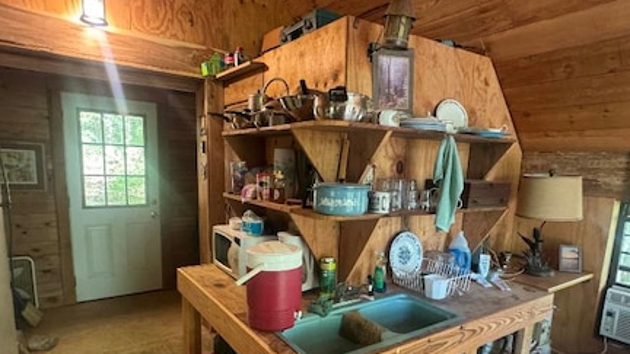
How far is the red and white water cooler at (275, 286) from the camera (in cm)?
140.8
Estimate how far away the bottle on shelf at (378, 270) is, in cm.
189.6
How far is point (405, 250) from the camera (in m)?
2.082
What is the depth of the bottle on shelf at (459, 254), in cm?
215.4
